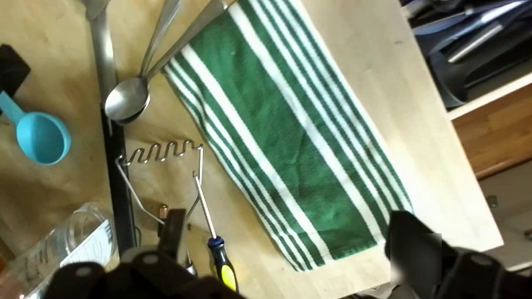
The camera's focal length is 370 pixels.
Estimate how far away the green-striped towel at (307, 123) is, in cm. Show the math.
Actual span ≈ 17.5 cm
Opposite edges: (228, 172), (354, 95)
Span in the image = √((354 - 228)² + (172 - 95)²) = 148 px
Distance from the camera = focal length · actual span / span in the image = 370 · 17.5 / 148 = 43.8 cm
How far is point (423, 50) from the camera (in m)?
0.484
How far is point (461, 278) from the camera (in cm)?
10.0
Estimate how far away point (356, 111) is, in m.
0.417
